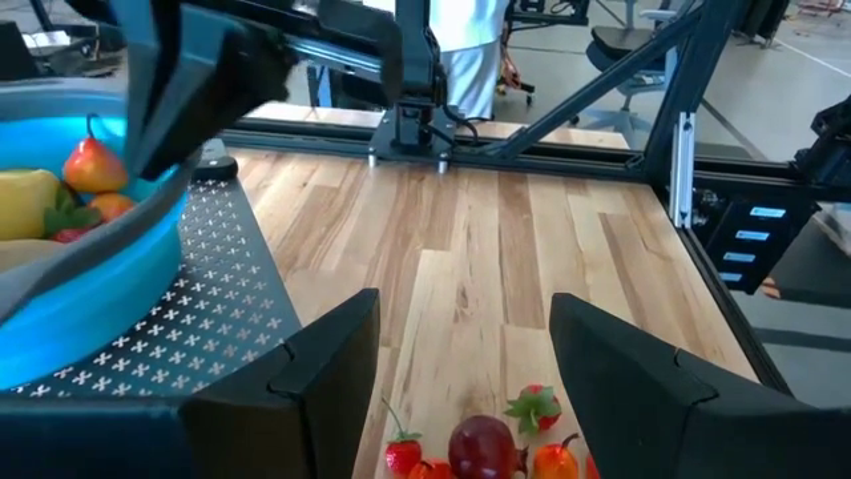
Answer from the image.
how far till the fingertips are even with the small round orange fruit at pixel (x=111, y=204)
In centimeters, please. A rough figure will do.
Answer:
16 centimeters
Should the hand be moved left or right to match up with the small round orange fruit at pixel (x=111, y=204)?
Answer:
Left
